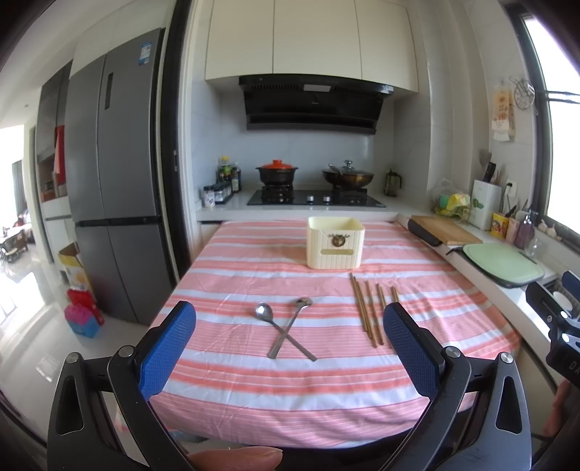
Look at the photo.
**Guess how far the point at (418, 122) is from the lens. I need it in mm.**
1066 mm.

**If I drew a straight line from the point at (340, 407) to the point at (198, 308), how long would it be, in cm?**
36.8 cm.

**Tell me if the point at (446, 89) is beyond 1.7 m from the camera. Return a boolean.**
False

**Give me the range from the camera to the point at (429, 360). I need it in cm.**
6.3 cm.

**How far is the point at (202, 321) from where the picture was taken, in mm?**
436 mm.

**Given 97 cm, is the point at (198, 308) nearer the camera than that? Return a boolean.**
True

